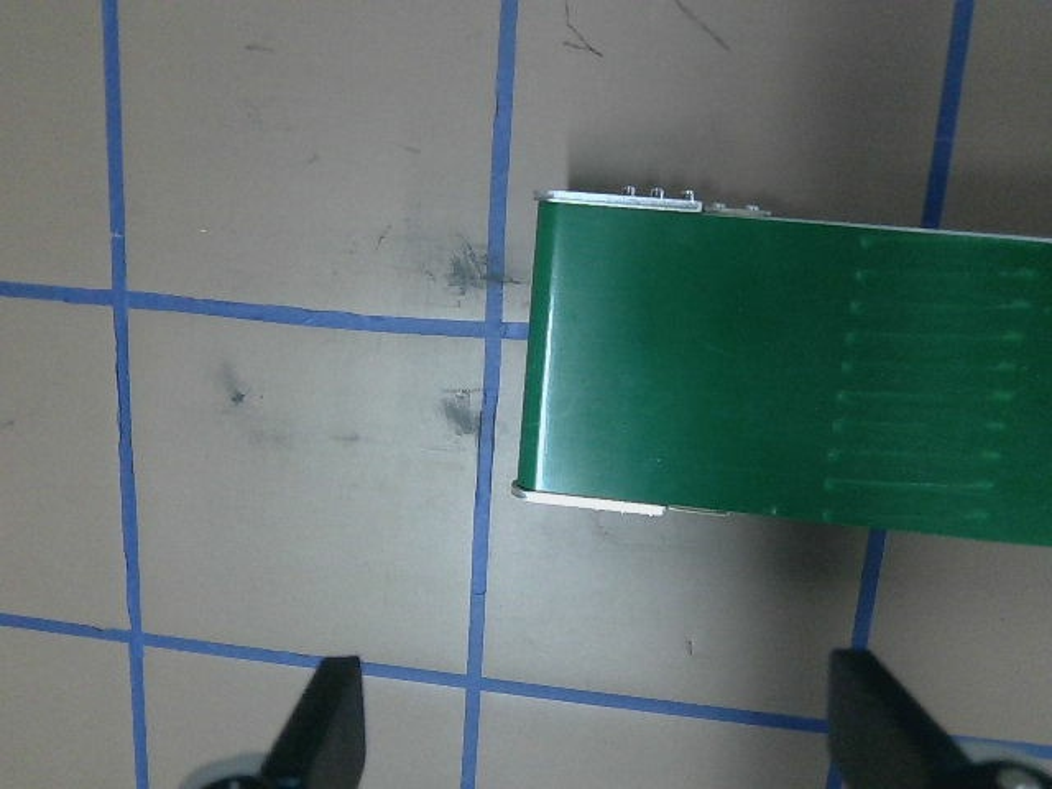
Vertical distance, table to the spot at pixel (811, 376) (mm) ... 72
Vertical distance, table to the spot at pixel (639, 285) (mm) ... 71
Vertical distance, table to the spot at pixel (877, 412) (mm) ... 73
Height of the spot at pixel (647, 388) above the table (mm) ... 72
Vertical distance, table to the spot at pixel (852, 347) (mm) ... 72
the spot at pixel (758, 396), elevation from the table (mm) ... 72
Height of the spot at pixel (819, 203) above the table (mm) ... 0
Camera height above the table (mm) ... 456
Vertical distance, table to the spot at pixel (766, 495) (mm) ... 75
